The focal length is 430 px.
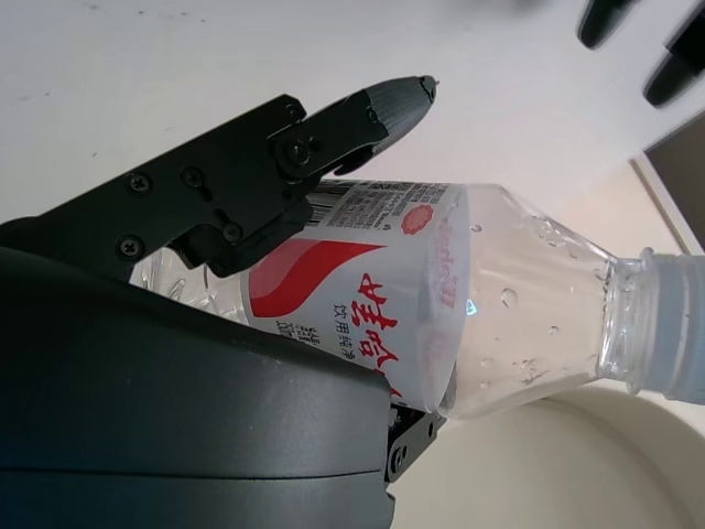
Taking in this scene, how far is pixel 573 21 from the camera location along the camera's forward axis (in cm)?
30.7

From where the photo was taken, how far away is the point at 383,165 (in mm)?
408

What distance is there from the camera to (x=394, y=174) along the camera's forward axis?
0.431 metres

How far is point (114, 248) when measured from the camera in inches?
2.77

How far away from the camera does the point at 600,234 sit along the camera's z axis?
2.499 feet
